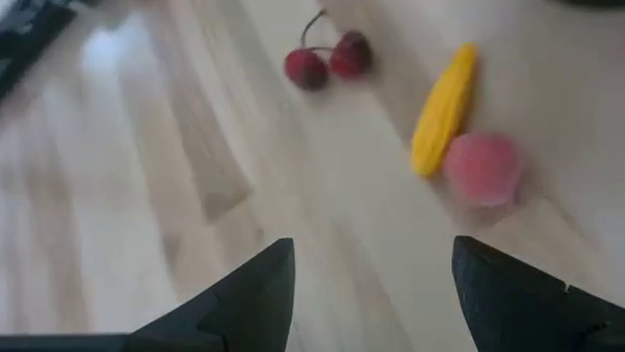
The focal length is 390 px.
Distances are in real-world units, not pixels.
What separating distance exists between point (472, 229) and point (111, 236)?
0.261m

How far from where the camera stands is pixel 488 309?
8.2 cm

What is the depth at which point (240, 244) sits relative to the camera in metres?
0.233

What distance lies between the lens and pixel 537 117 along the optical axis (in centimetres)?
15.9

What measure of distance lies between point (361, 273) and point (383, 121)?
0.077 metres

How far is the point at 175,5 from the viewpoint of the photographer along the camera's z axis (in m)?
0.315

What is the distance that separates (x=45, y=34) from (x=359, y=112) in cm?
37.3

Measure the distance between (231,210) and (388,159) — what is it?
104mm

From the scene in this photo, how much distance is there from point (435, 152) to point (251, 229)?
0.117 meters

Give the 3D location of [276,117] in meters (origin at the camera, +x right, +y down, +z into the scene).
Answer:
(-0.021, -0.035, 0.237)

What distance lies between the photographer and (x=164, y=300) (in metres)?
0.259

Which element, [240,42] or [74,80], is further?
[74,80]

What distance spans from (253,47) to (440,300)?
19.1 cm

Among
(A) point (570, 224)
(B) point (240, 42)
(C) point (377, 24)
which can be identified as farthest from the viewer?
(B) point (240, 42)

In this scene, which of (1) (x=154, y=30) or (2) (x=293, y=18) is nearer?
(2) (x=293, y=18)

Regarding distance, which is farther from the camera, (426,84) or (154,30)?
(154,30)

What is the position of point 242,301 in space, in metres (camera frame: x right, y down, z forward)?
(-0.012, 0.022, 0.069)

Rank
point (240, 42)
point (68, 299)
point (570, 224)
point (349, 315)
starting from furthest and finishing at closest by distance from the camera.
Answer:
point (68, 299)
point (240, 42)
point (349, 315)
point (570, 224)

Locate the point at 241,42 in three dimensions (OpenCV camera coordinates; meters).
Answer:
(-0.047, -0.089, 0.266)

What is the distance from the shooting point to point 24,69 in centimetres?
43.3

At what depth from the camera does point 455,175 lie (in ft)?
0.505

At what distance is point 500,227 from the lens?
159mm

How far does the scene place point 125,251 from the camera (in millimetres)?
290
